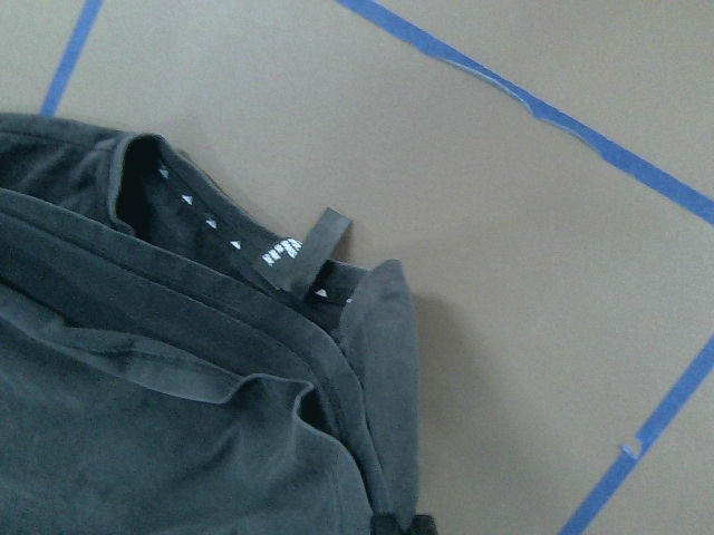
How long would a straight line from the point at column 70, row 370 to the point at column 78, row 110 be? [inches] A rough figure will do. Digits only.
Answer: 6
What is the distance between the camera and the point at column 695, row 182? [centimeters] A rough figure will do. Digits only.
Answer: 26
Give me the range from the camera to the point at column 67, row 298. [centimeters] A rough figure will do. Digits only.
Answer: 31
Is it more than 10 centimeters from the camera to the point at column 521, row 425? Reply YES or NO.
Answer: YES.
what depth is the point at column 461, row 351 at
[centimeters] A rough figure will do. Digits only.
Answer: 29
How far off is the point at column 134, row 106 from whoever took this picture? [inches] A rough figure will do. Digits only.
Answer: 12
